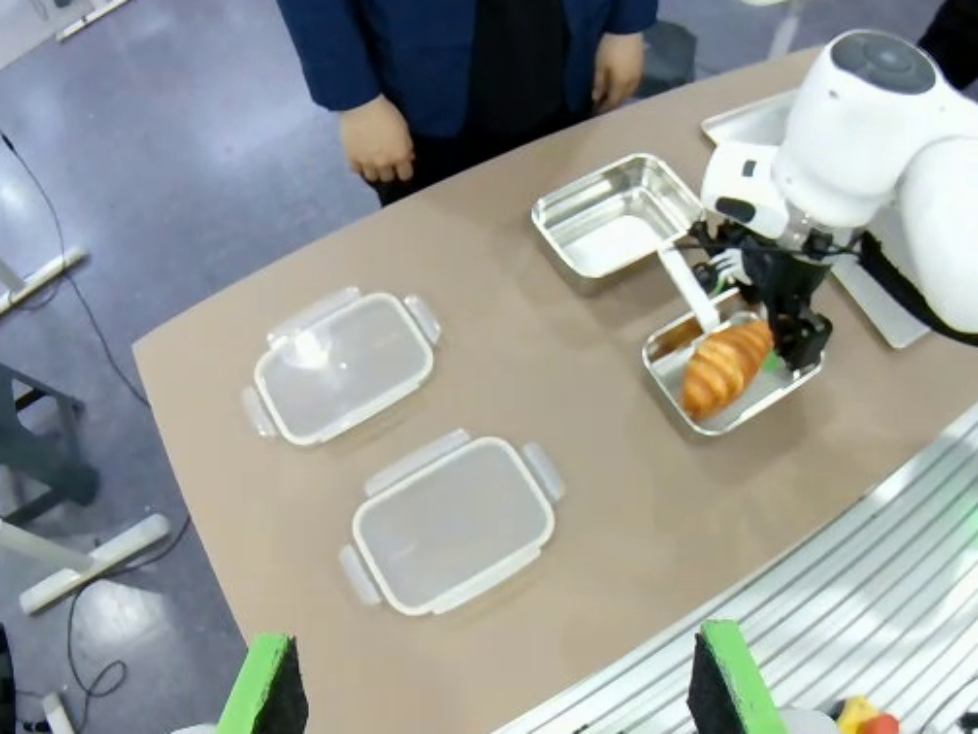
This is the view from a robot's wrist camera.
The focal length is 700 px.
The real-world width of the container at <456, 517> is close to 16.2 cm.
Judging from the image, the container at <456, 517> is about 23.6 cm long.
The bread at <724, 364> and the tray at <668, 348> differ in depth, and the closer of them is the bread.
